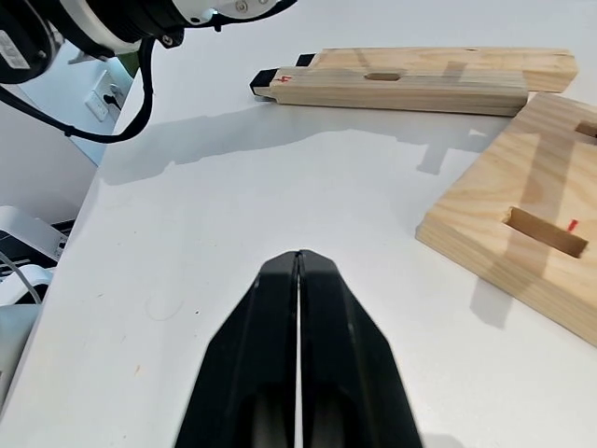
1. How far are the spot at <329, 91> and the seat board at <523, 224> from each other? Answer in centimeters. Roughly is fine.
Around 19 cm
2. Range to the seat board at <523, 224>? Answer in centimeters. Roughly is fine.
Around 16 cm
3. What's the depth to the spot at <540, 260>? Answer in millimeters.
Around 139 mm
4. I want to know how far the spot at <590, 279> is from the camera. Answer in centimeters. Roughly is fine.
Around 13 cm
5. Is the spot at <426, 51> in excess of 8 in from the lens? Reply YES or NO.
YES
